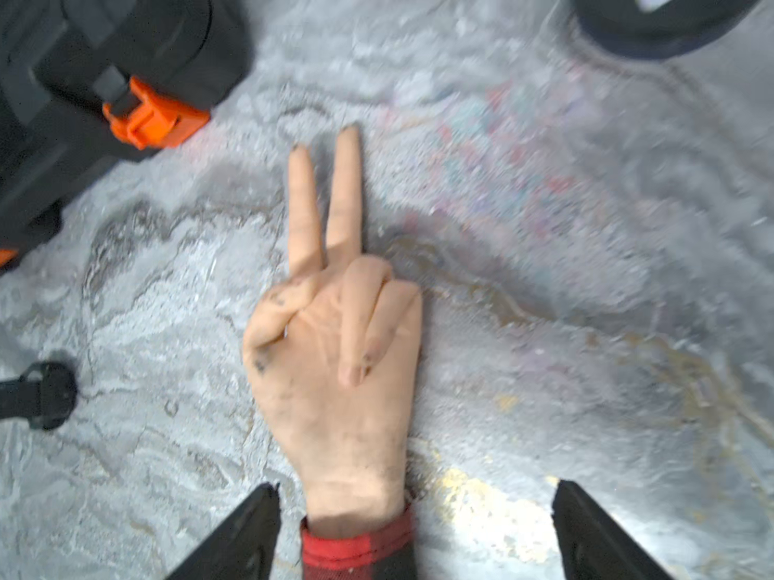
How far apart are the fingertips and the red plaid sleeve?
The red plaid sleeve is 8.4 cm away.
